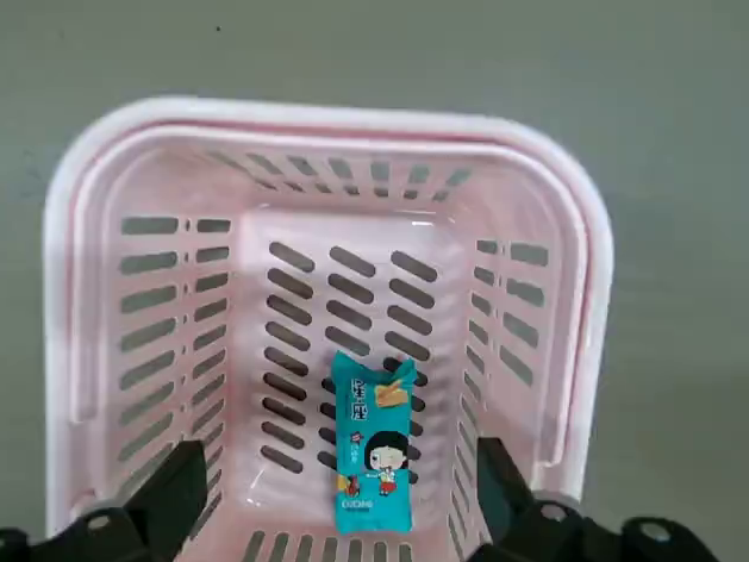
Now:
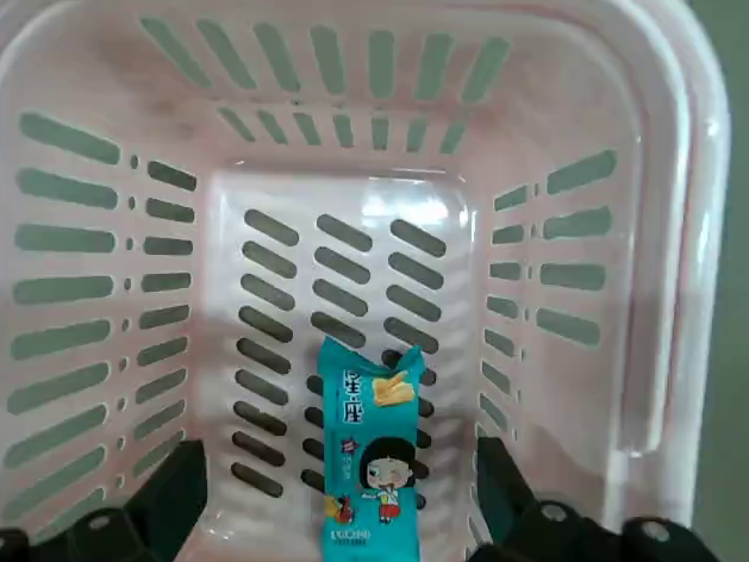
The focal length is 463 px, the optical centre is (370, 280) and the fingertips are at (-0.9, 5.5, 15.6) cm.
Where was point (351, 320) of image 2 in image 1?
[358, 333]
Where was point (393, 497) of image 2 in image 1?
[391, 476]
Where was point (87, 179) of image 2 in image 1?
[158, 250]
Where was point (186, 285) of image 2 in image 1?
[224, 308]
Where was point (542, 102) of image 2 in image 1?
[501, 199]
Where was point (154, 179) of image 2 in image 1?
[201, 233]
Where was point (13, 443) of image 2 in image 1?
[122, 446]
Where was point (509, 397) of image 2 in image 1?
[480, 405]
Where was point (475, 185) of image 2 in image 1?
[462, 226]
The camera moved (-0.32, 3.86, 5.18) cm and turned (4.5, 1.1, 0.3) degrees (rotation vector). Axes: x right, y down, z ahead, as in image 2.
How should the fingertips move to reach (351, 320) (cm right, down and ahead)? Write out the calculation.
In image 1: (358, 333)
Lens distortion: small
Corrected for the turn = (358, 333) rotated by (-4.5, -1.1, -0.3) degrees = (349, 370)
Shift in y = 370 - 320 = 50 px
Pixels from centre = 370 - 280 = 90 px
Depth = (focal length * move down - pixels from centre * move ahead) / shift = (463 * 3.86 - 90 * 5.18) / 50 = (1787.18 - 466.2) / 50 = 1320.98 / 50 = 26.4 cm
Right of the camera = (x - centre x) * depth / focal length = (351 - 370) * 26.4 / 463 = -1.1 cm
Down from the camera = (y - centre y) * depth / focal length = (320 - 280) * 26.4 / 463 = 2.3 cm
From the fingertips = (right, down, depth) - fingertips = (-1.1, 2.3, 26.4) - (-0.9, 5.5, 15.6) = (-0.2, -3.2, 10.8) cm
Between the fingers? no
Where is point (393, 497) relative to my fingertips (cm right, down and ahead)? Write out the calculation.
In image 1: (391, 476)
Lens distortion: small
Corrected for the turn = (391, 476) rotated by (-4.5, -1.1, -0.3) degrees = (384, 520)
Shift in y = 520 - 497 = 23 px
Pixels from centre = 520 - 280 = 240 px
Depth = (focal length * move down - pixels from centre * move ahead) / shift = (463 * 3.86 - 240 * 5.18) / 23 = (1787.18 - 1243.2) / 23 = 543.98 / 23 = 23.7 cm
Right of the camera = (x - centre x) * depth / focal length = (393 - 370) * 23.7 / 463 = 1.2 cm
Down from the camera = (y - centre y) * depth / focal length = (497 - 280) * 23.7 / 463 = 11.1 cm
From the fingertips = (right, down, depth) - fingertips = (1.2, 11.1, 23.7) - (-0.9, 5.5, 15.6) = (2.1, 5.6, 8.1) cm
Between the fingers? no
